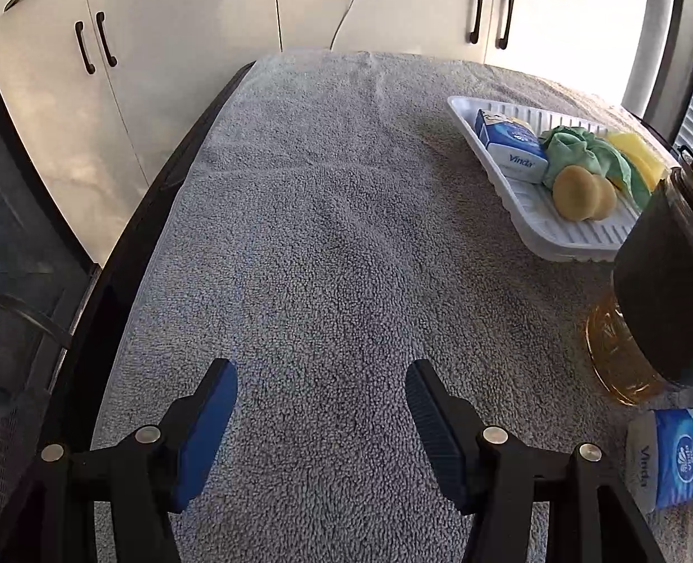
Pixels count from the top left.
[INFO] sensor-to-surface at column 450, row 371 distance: 151 mm
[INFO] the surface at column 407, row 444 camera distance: 131 mm
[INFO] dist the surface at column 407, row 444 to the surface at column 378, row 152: 211 mm
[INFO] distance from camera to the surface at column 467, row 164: 255 mm
